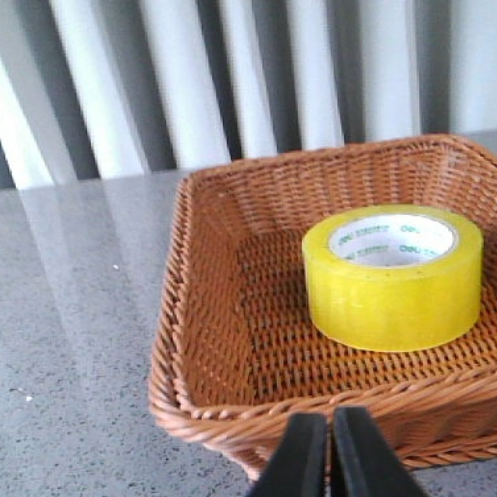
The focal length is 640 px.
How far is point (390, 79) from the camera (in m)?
0.734
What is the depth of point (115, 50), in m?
0.686
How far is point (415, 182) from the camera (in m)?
0.557
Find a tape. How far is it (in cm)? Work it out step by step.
Pixel: (392, 269)
Endpoints: (306, 278), (480, 278)
Span in pixels = 480 − 306 = 174 px
Physical span ≈ 10.3 cm
Distance from the camera = focal length × physical span / span in pixels = 640 × 10.3 / 174 = 37.9 cm
